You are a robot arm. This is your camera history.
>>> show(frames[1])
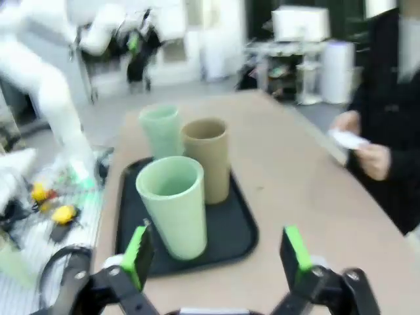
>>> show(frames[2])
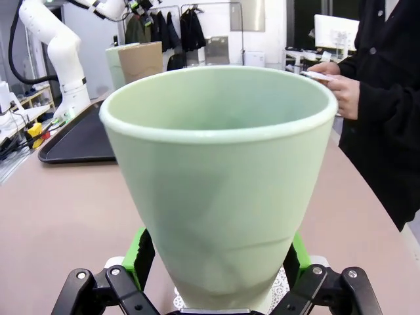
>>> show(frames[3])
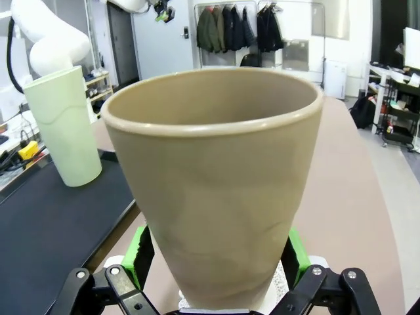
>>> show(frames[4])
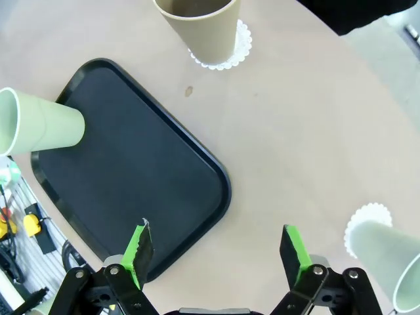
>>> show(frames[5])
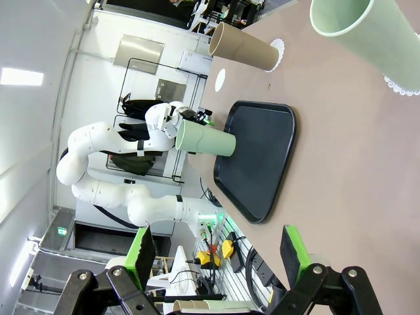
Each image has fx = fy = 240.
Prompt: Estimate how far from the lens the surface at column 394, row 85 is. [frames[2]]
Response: 34.5cm.

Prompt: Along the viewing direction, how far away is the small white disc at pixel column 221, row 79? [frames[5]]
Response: 89.3cm.

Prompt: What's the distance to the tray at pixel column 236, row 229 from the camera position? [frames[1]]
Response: 42.5cm.

